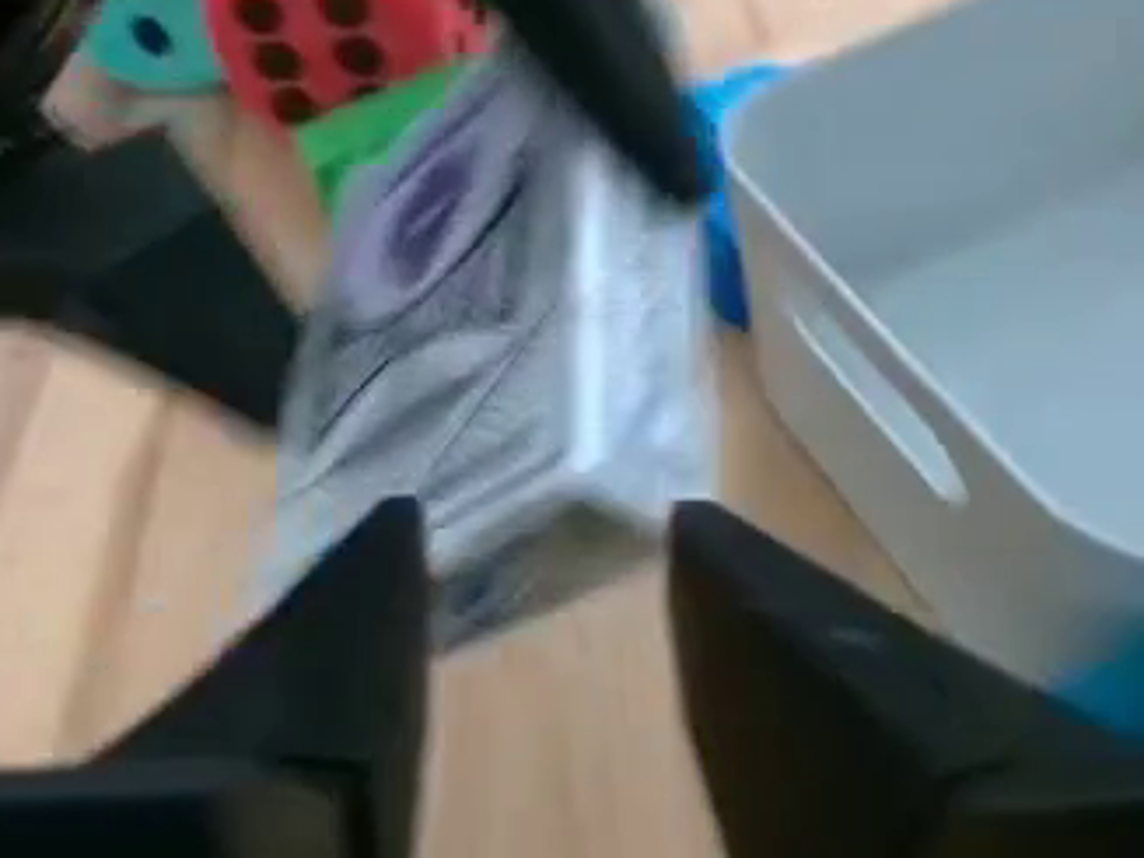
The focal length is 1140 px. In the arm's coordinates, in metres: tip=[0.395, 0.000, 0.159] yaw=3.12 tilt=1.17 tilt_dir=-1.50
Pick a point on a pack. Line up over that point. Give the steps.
Pack: at (495, 379)
Going straight down, the gripper lands at: (569, 572)
Gap right in the image ≈ -0.005 m
Gap up in the image ≈ 0.023 m
Image right, in the arm's axes = (cos(yaw), sin(yaw)) = (cos(3.12), sin(3.12)) = (-1.000, 0.022)
Image up, in the arm's axes = (-sin(yaw), cos(yaw)) = (-0.022, -1.000)
Move = gap right * image right + gap up * image up = -0.005 * (-1.000, 0.022) + 0.023 * (-0.022, -1.000) = (0.004, -0.023) m
Target = tip + move = (0.395, 0.000) + (0.004, -0.023) = (0.399, -0.023) m
Length of the move = sqrt(0.004^2 + (-0.023)^2) = 0.023 m
Lined up before the move (within 0.02 m)? 0.023 >= 0.02, so no
